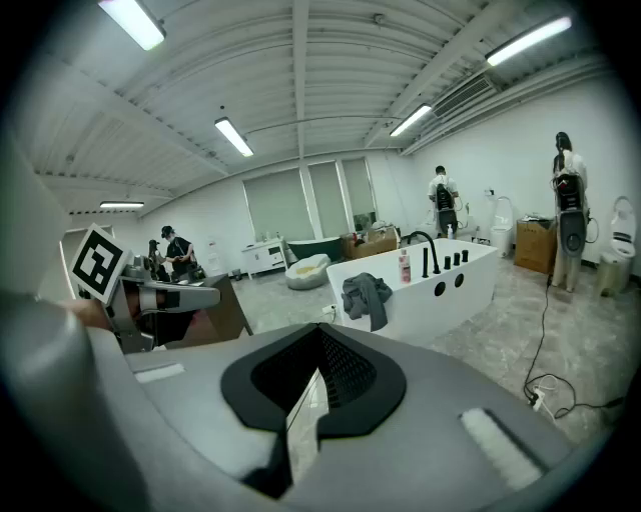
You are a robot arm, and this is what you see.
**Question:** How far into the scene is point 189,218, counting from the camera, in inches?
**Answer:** Maybe 132.9 inches.

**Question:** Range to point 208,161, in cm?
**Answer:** It's roughly 238.2 centimeters from the lens.

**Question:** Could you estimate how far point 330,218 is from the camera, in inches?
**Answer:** About 154.8 inches from the camera.

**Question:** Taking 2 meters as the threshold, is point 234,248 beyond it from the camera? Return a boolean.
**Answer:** True

